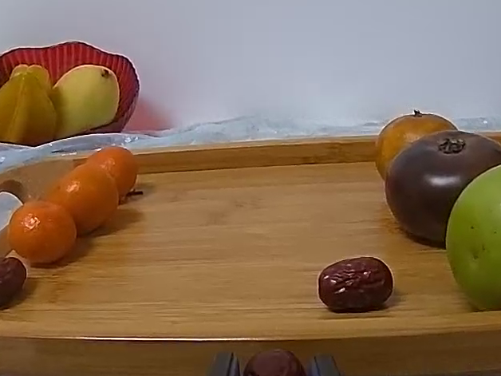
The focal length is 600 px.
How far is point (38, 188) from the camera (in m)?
0.38
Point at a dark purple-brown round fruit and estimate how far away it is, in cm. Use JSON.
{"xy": [0, 279], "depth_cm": 25.1}
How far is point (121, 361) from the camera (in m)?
0.20
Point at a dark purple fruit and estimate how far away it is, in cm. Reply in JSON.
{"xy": [434, 168], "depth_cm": 26.9}
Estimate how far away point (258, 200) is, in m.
0.36
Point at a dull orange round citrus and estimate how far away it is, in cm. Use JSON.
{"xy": [40, 229], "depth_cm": 28.6}
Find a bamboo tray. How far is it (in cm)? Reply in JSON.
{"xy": [203, 265], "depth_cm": 28.2}
